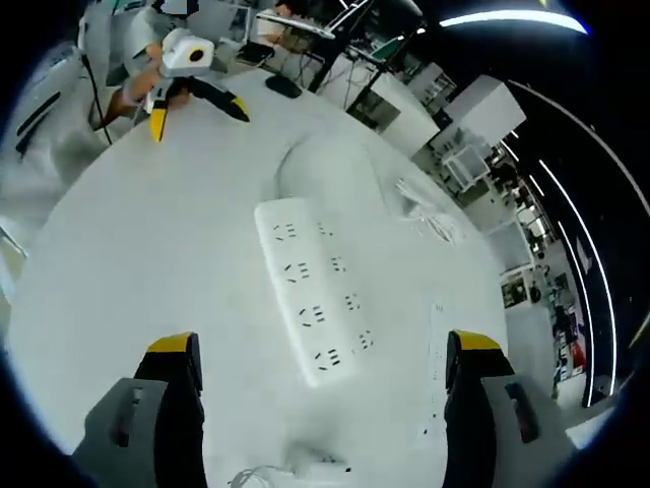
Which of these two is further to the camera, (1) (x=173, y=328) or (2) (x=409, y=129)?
(2) (x=409, y=129)

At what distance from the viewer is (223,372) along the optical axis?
156 millimetres

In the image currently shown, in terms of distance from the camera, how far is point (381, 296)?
284 mm

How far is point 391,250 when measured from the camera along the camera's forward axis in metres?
0.341

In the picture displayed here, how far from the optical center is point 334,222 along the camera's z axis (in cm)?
30.0

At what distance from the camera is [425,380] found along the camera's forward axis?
0.837 ft

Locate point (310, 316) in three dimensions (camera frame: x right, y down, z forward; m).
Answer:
(-0.012, 0.067, 0.190)

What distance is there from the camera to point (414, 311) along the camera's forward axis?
0.308 meters

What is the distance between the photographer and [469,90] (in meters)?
2.953

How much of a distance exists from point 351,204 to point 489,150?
3660 mm

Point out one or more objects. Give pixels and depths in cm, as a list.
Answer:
- power strip (313,302): 19.8 cm

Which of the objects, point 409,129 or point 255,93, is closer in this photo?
point 255,93

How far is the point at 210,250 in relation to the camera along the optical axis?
20.5cm

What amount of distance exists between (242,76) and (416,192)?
19.56 inches

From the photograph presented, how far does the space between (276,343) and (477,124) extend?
4.814 metres

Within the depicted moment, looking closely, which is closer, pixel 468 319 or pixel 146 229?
pixel 146 229

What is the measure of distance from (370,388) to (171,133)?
43.3 centimetres

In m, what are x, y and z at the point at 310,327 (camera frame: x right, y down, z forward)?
(-0.012, 0.076, 0.185)
